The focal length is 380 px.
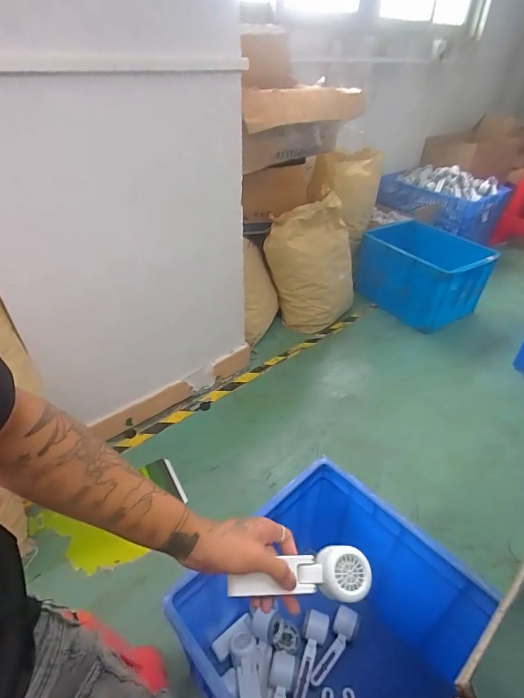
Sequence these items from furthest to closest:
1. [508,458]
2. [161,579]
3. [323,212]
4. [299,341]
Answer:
[299,341] > [323,212] > [508,458] > [161,579]

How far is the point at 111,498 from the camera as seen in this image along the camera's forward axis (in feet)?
1.273

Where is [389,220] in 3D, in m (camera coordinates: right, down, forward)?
(0.811, -0.822, 2.437)

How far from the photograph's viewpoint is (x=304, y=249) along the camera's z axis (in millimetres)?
1565

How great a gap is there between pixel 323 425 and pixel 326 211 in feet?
2.753

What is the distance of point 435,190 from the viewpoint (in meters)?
2.377

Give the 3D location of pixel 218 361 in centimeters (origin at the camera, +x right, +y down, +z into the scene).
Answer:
(-17.3, 5.1, 151.1)

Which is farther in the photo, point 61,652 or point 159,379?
point 159,379

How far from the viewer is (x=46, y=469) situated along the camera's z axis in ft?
1.180

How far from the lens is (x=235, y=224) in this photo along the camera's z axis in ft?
4.157

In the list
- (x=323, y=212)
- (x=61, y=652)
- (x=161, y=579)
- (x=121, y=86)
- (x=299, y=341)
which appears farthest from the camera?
(x=299, y=341)

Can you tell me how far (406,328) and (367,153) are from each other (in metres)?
0.932

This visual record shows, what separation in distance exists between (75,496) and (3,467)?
0.230 feet

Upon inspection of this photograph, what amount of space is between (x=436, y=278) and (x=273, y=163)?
3.124ft

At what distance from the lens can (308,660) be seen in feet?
2.666

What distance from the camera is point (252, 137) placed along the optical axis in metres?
1.297

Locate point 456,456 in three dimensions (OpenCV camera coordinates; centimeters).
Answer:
(65.6, 36.3, 128.7)

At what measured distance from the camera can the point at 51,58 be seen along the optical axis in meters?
0.728

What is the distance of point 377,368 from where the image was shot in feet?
5.379

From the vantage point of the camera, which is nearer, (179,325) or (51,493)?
(51,493)

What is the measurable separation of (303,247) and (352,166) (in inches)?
24.33

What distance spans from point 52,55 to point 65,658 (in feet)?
3.108
